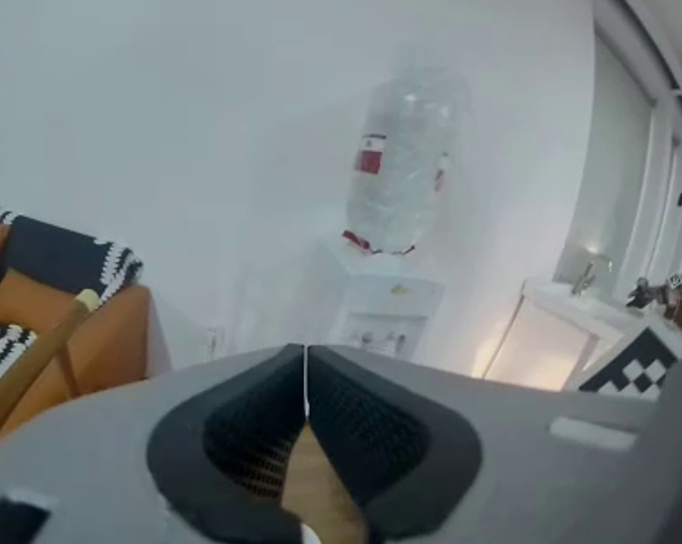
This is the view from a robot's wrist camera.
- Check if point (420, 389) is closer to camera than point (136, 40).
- yes
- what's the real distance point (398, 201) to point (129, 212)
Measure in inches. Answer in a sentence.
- distance from point (398, 201) to point (129, 212) is roughly 32.5 in
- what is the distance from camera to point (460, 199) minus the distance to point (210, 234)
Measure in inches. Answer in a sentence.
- The range offset of point (460, 199) beyond point (210, 234) is 7.7 in.
